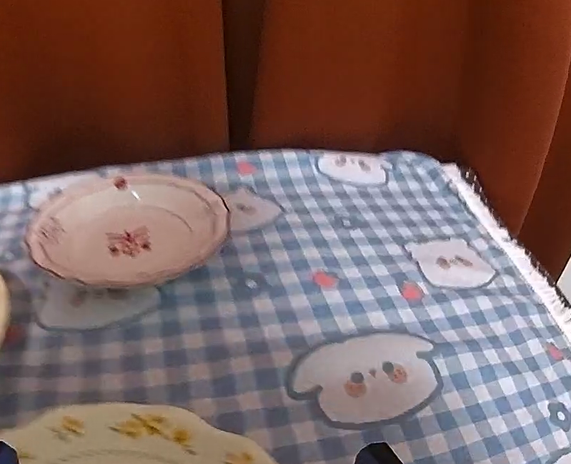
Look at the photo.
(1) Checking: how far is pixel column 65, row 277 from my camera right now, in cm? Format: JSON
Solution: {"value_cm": 29.3}
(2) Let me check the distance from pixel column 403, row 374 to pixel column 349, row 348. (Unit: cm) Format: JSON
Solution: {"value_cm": 4.5}
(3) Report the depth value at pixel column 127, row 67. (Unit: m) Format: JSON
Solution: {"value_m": 0.425}
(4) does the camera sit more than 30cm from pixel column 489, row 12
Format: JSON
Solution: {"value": true}
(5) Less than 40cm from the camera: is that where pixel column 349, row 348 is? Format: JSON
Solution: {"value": true}
